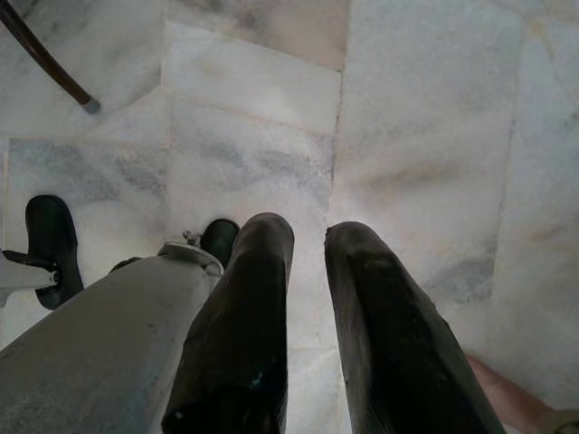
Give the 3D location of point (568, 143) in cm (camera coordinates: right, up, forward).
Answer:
(52.8, 12.7, 68.1)

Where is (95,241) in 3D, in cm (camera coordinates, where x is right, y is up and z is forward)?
(-33.1, -5.3, 63.5)

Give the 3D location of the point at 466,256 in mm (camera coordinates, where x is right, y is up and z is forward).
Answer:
(336, -84, 680)

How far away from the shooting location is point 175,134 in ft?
2.063

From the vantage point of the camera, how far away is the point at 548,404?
707 mm

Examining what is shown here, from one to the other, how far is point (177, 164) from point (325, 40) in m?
0.335

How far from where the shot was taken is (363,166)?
0.655 m

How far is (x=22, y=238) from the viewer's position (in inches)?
24.80

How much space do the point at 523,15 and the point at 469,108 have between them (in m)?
0.190

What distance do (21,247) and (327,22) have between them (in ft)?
2.156

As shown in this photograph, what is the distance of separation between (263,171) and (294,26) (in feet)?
0.837

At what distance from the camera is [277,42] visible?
2.073 feet

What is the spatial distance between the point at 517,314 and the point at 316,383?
40.7cm

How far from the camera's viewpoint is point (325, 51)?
63.8cm

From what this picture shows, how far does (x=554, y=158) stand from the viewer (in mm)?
680

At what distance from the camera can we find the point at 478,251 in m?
0.681

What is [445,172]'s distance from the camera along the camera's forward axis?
667mm

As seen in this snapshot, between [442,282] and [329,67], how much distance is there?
444 mm
